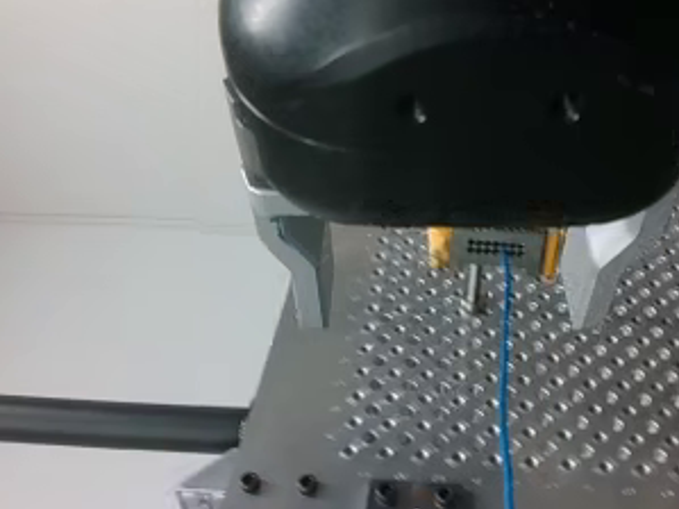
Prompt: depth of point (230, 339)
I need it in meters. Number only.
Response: 1.42

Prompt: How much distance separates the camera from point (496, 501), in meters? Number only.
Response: 0.35

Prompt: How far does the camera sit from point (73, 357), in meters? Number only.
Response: 1.41

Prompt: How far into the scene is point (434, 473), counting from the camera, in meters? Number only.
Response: 0.36

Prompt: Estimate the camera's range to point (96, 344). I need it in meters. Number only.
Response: 1.43

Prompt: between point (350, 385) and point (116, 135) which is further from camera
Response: point (116, 135)

